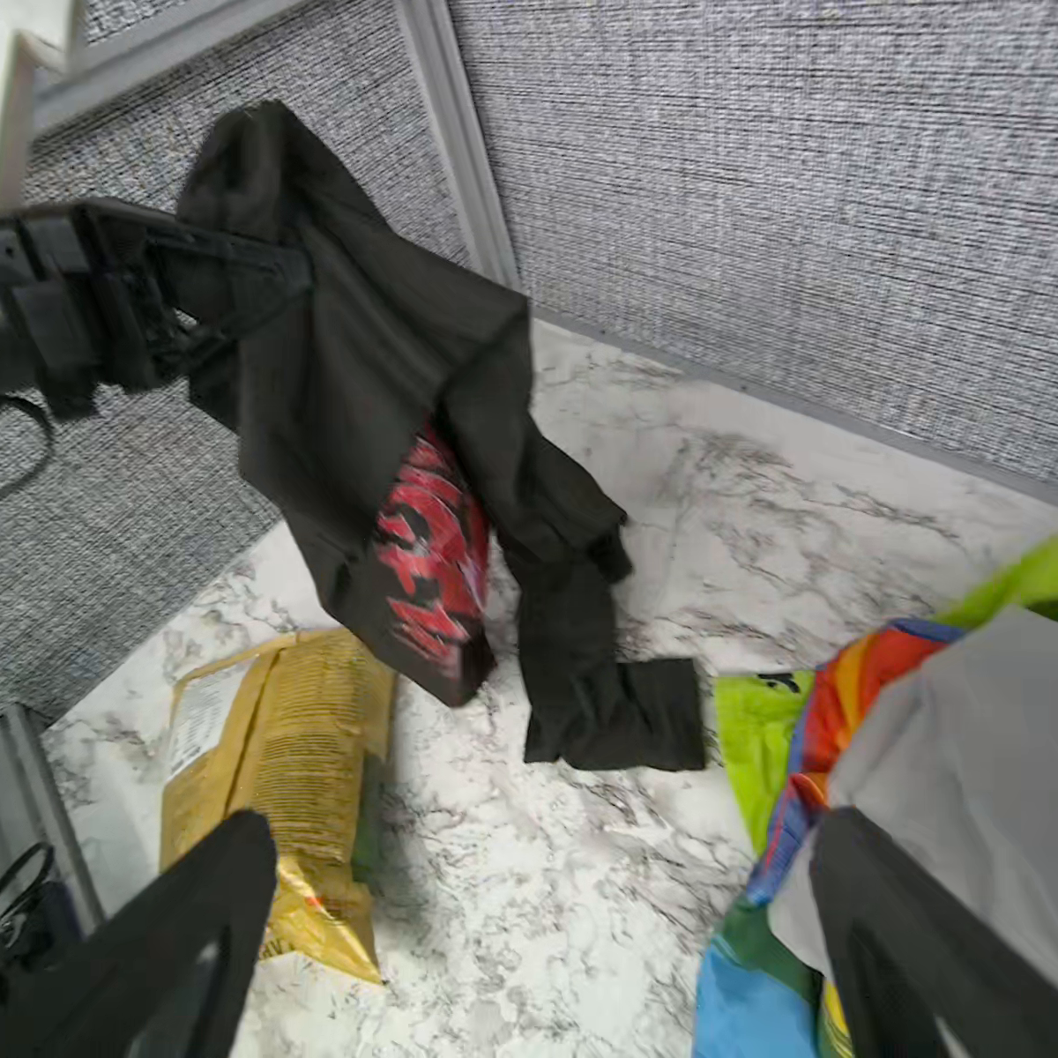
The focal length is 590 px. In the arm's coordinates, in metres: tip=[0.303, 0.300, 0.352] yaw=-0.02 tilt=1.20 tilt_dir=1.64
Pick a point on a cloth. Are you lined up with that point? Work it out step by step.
Cloth: at (396, 354)
Spot straight below the gripper: (670, 1002)
Error right in the picture ≈ -0.074 m
Error up in the picture ≈ 0.198 m
Picture right, in the arm's axes = (cos(yaw), sin(yaw)) = (cos(-0.02), sin(-0.02)) = (1.000, -0.020)
Picture up, in the arm's axes = (-sin(yaw), cos(yaw)) = (0.020, 1.000)
Move = error right · picture right + error up · picture up = -0.074 · (1.000, -0.020) + 0.198 · (0.020, 1.000) = (-0.070, 0.199) m
New position = tip + move = (0.303, 0.300) + (-0.070, 0.199) = (0.233, 0.499) m
Distance to move = √((-0.070)² + 0.199²) = 0.211 m
Lined up (within 0.02 m)? 0.211 ≥ 0.02, so no
